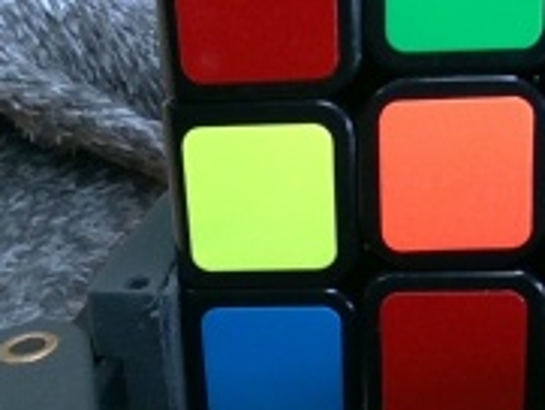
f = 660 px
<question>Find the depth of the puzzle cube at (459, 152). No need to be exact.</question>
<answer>~70 millimetres</answer>
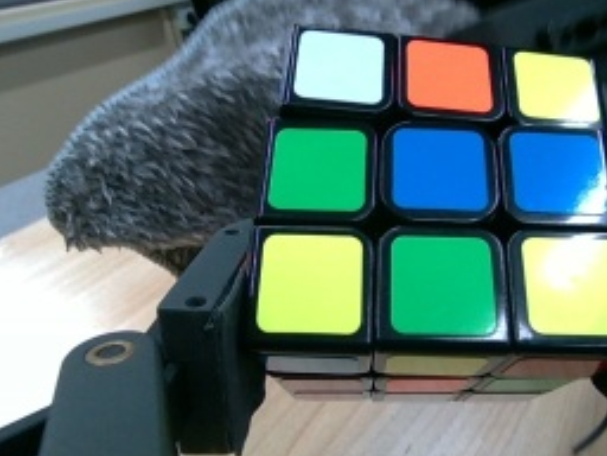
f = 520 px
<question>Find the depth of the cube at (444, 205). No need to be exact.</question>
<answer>~86 millimetres</answer>
